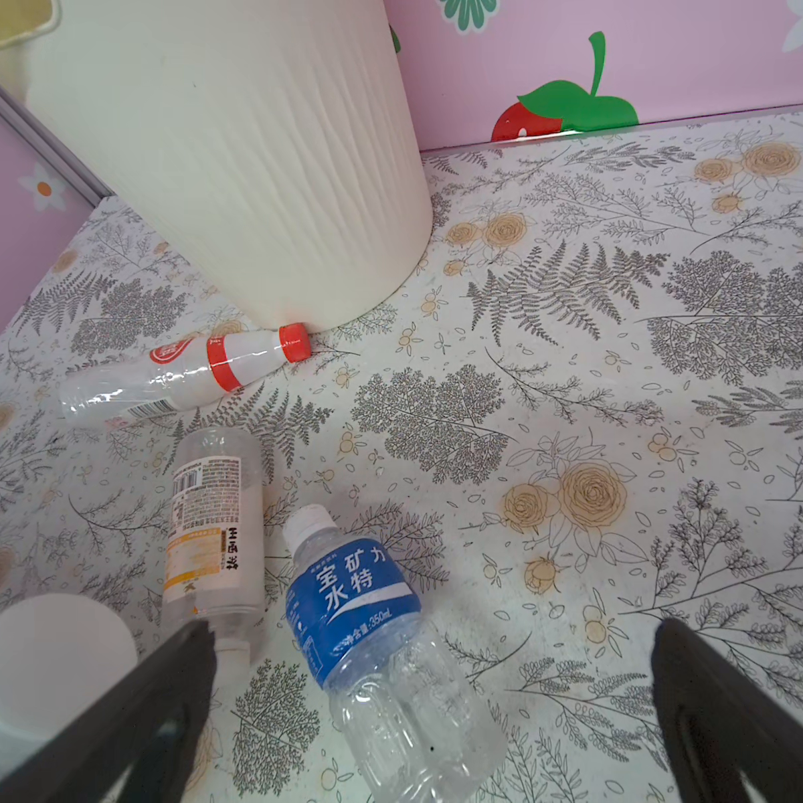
Prompt: How far ahead of the fingertips is the orange-label bottle at column 212, row 536, measured along the gripper's pointing direction? Report lengths in inches. Digits only.
Response: 5.8

Prompt: Is the orange-label bottle at column 212, row 536 right of the gripper or left of it?
Response: left

Prompt: How far apart are the jaw tips and the blue-label bottle at column 354, row 605? Report lengths in inches. Digits only.
Response: 5.8

